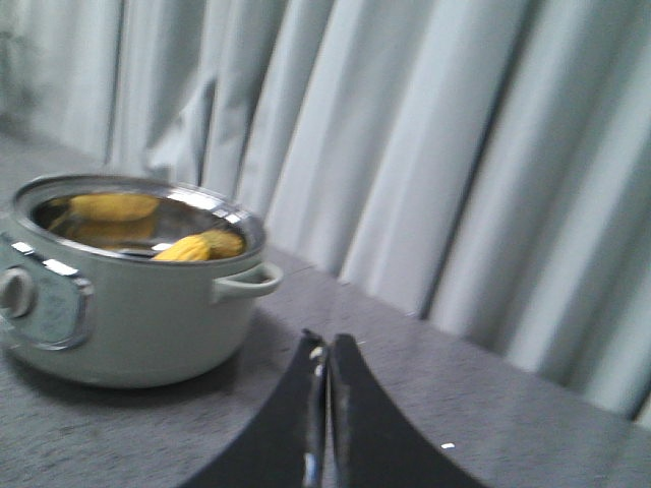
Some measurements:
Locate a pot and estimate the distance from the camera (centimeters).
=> (154,306), 40.5 cm
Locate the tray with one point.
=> not visible
